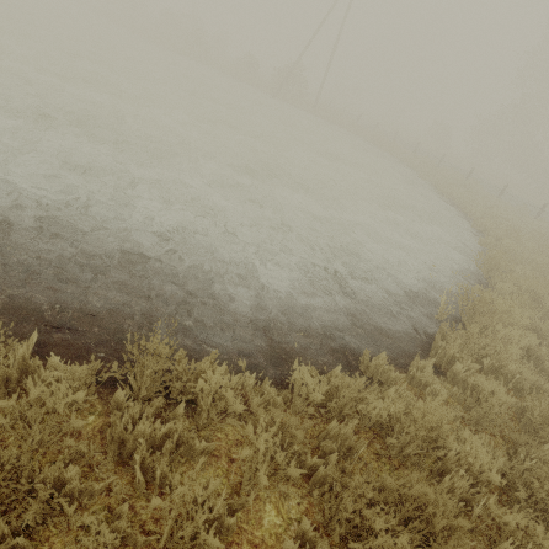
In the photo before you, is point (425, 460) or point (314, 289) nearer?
point (425, 460)

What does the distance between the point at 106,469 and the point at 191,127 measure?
12.5m

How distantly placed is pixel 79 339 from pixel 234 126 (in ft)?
47.4

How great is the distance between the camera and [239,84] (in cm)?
3162

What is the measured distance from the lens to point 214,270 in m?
5.71

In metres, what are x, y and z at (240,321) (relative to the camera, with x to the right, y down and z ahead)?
(-0.42, 0.57, 4.83)

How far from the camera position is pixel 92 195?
6395 millimetres

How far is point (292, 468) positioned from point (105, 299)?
8.76 ft

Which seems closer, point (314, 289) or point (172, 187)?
point (314, 289)

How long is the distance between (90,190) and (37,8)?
32.7 m

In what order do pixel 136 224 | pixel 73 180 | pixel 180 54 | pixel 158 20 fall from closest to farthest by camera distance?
pixel 136 224 < pixel 73 180 < pixel 180 54 < pixel 158 20

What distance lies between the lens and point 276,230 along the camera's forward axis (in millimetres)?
8021

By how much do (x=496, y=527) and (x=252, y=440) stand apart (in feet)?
8.16

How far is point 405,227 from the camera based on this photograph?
11972 mm

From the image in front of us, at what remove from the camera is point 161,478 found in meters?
2.77

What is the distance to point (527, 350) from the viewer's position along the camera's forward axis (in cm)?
664

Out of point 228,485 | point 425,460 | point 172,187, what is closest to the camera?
point 228,485

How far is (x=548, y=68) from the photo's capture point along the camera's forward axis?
34.5 m

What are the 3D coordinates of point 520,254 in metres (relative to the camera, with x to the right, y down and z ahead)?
(7.54, -0.65, 12.25)

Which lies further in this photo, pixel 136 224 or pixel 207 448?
pixel 136 224

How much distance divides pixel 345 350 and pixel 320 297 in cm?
123
